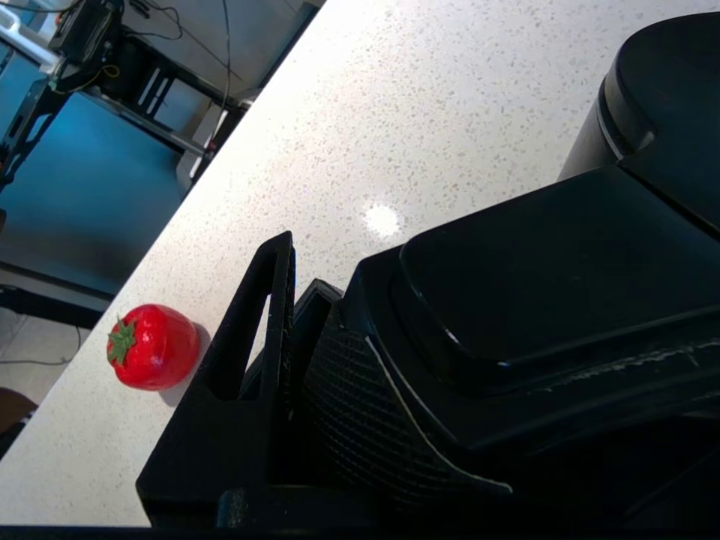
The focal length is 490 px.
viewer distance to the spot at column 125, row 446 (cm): 45.7
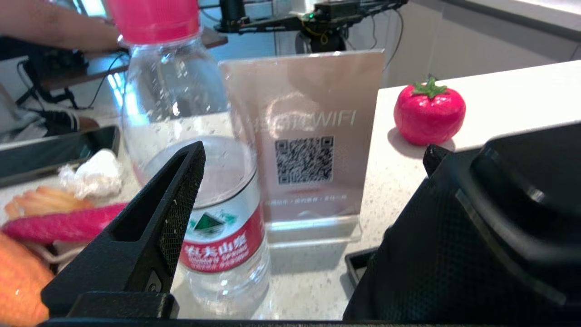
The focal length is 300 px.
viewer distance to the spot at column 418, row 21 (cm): 141.7
